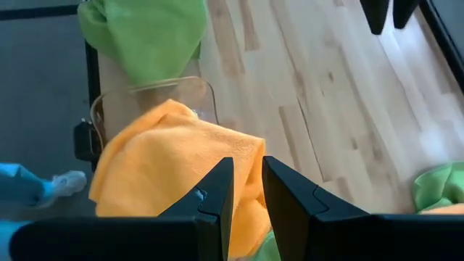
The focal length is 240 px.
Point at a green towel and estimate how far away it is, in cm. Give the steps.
Pixel: (146, 32)
Endpoints: (88, 43), (199, 43)
Apparent span = 199 - 88 = 111 px
Actual span ≈ 17.6 cm
Depth = focal length · actual span / apparent span = 240 · 17.6 / 111 = 38.1 cm
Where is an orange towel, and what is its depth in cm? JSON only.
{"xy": [160, 156], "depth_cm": 28.5}
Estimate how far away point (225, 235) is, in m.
0.07
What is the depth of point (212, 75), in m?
0.46
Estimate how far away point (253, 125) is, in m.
0.44
